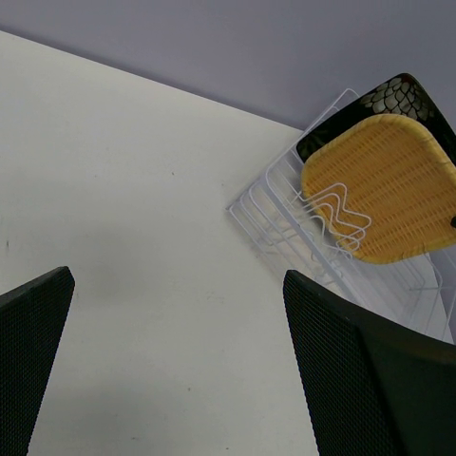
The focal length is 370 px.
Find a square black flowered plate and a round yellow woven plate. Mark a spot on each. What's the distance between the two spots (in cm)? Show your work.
Square black flowered plate: pixel (402, 95), depth ~ 50.1 cm
Round yellow woven plate: pixel (404, 182), depth ~ 49.4 cm
Offset in the image plane ~ 12.0 cm
Depth offset = 50.1 - 49.4 = 0.7 cm
Total distance = sqrt(offset in the image plane**2 + depth offset**2) = sqrt(12.0**2 + 0.7**2) = 12.0 cm
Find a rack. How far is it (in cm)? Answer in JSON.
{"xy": [414, 292], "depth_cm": 70.1}
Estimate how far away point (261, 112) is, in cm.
64.7
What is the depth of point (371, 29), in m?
0.50
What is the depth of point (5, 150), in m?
0.40
